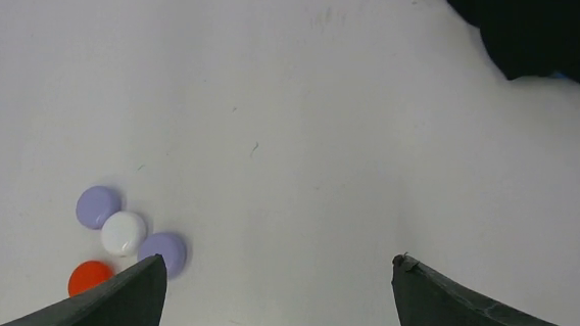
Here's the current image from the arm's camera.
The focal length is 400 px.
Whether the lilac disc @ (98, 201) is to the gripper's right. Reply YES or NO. NO
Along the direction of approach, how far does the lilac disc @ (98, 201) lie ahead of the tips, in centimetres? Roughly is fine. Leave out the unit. 20
